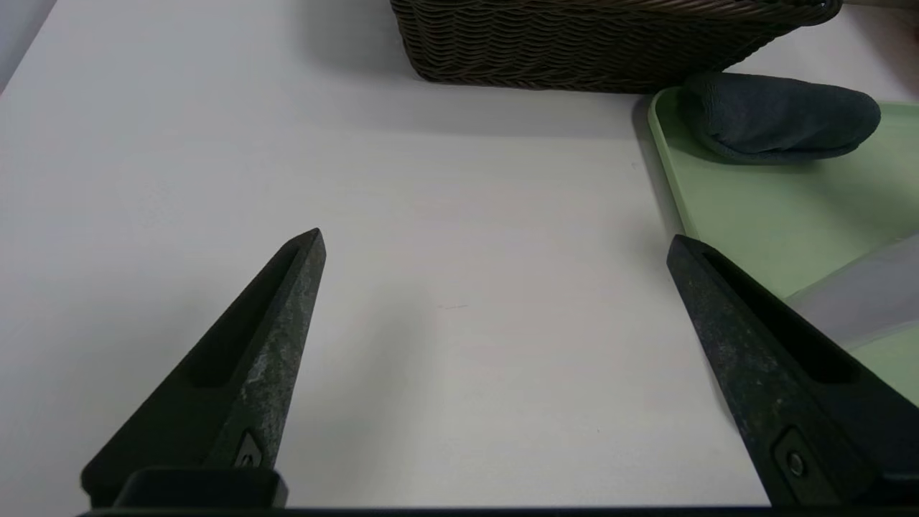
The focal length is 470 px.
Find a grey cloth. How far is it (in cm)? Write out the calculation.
Pixel: (764, 119)
Opposite edges: (775, 162), (781, 78)
Apparent size = √((781 - 775)² + (162 - 78)²) = 84 px
Real size ≈ 5.6 cm
Distance = focal length · real size / apparent size = 470 · 5.6 / 84 = 31.3 cm
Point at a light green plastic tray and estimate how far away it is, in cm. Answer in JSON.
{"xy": [792, 220], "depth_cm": 31.5}
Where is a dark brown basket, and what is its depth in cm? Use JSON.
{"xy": [594, 45], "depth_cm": 30.5}
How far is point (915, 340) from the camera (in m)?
0.278
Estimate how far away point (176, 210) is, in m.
0.263
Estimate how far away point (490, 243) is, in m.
0.279
